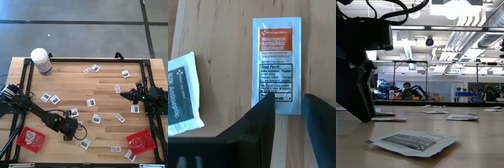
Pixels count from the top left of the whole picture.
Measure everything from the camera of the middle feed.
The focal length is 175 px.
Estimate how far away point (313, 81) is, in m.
0.113
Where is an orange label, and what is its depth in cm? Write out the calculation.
Position in the image: (276, 39)
Edge pixels: (259, 39), (291, 39)
Apparent size = 291 - 259 = 32 px
True size ~ 2.1 cm
Distance from the camera = focal length * true size / apparent size = 175 * 2.1 / 32 = 11.5 cm
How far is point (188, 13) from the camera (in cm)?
13.0
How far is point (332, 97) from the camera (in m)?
0.111
